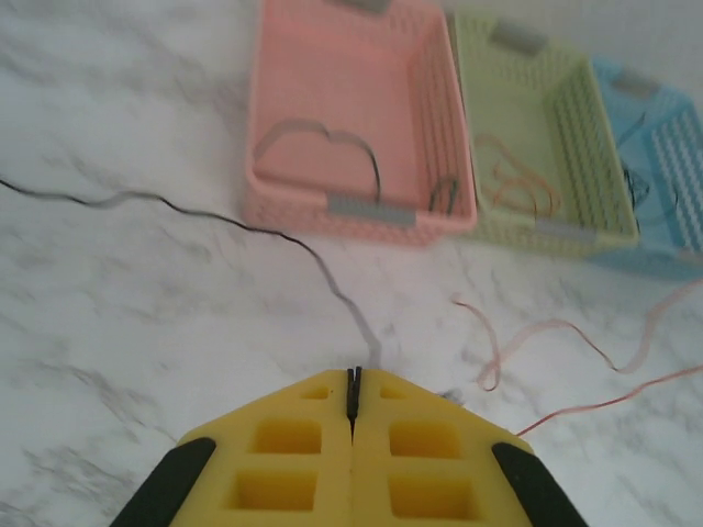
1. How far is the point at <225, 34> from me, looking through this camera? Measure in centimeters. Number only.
47.4
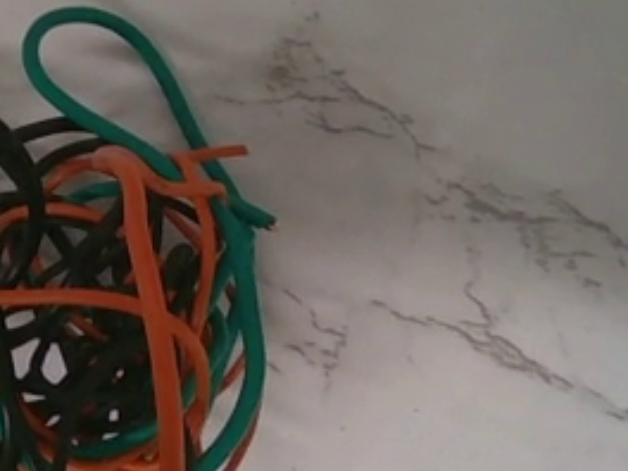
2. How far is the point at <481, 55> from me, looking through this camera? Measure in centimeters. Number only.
15.7
